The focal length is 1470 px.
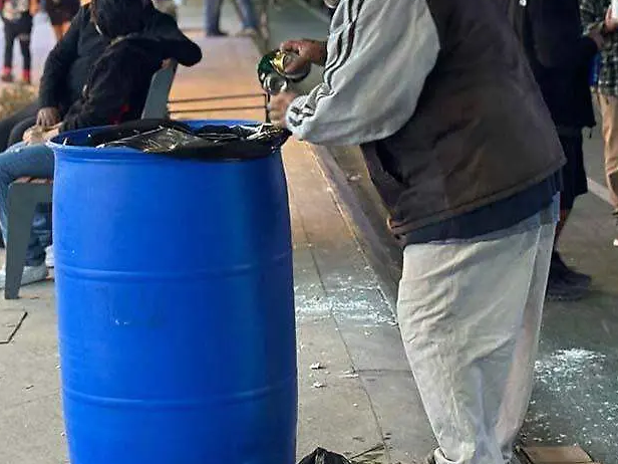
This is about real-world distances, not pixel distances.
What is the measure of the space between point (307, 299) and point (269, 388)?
8.32 feet

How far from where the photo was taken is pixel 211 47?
1982 cm

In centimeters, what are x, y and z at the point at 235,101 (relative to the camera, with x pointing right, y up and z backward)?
(-66, 117, -1315)

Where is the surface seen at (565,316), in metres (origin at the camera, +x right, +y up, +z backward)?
(1.20, -0.40, -6.95)

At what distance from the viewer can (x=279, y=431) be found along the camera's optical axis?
4221 mm

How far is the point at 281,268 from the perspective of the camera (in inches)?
163

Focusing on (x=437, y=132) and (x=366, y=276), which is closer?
(x=437, y=132)

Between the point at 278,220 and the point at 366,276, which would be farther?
the point at 366,276

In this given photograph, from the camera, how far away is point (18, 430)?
502 cm

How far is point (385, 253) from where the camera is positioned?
8.08 metres

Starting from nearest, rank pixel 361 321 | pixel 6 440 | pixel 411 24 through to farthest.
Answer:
pixel 411 24
pixel 6 440
pixel 361 321

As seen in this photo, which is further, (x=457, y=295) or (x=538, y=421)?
(x=538, y=421)

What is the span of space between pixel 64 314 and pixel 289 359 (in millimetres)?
654

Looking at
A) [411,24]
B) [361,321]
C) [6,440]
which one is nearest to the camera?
[411,24]

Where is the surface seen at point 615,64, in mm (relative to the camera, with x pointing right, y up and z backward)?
(1704, 931, -8266)

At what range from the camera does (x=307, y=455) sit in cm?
444

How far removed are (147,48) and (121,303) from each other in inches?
117

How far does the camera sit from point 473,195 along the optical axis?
3809 millimetres

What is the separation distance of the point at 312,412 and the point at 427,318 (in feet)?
4.15

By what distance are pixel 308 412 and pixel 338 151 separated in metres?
6.80

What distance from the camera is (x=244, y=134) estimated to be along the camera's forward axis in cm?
434

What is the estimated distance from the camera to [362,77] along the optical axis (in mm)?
3750

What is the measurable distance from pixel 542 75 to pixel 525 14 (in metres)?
0.31
